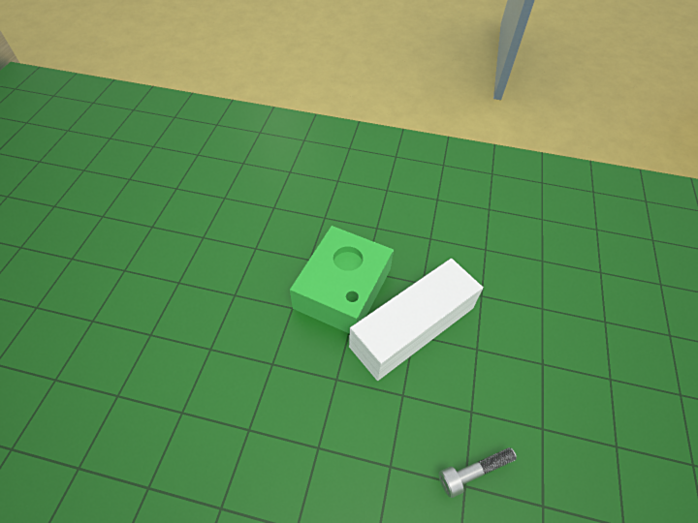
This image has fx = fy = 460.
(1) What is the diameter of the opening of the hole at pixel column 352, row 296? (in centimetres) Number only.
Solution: 1.1
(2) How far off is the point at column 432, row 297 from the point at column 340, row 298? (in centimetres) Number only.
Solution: 7.8
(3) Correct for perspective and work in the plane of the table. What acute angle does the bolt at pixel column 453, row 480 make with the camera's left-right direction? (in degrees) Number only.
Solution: 22
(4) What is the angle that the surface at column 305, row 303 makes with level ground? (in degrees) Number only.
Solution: 90
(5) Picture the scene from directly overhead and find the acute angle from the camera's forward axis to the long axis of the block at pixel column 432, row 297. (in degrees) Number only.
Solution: 51
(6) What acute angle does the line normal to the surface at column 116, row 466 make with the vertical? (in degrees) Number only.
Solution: 0
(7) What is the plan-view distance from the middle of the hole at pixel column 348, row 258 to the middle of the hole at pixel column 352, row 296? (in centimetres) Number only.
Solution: 4.0
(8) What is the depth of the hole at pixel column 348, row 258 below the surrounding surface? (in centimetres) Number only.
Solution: 0.9
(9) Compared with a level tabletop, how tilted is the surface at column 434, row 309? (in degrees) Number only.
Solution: 0
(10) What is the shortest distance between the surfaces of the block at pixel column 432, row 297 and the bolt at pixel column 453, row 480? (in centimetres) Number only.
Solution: 8.3
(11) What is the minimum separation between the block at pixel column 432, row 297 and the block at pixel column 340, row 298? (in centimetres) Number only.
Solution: 0.5
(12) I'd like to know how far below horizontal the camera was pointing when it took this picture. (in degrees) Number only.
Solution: 55
